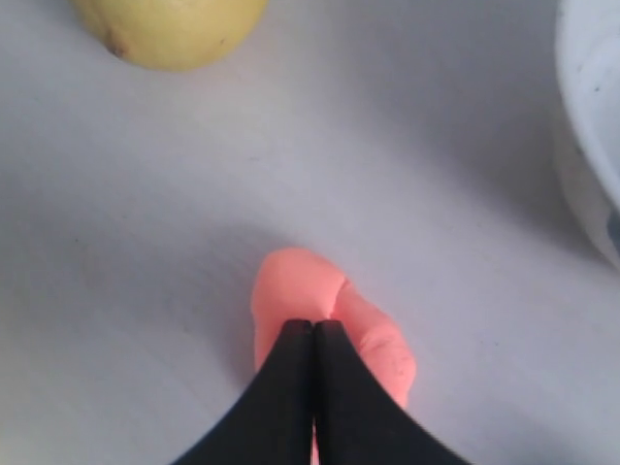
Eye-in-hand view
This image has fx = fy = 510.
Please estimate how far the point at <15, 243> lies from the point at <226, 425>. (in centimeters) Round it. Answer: ~11 centimeters.
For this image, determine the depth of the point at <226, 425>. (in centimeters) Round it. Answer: ~8 centimeters.
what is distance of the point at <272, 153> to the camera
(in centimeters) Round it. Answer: ~16 centimeters.
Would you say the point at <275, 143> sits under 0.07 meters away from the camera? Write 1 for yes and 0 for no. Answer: 0
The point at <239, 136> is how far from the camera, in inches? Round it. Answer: ~6 inches.
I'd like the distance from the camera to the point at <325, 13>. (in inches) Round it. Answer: ~7 inches.
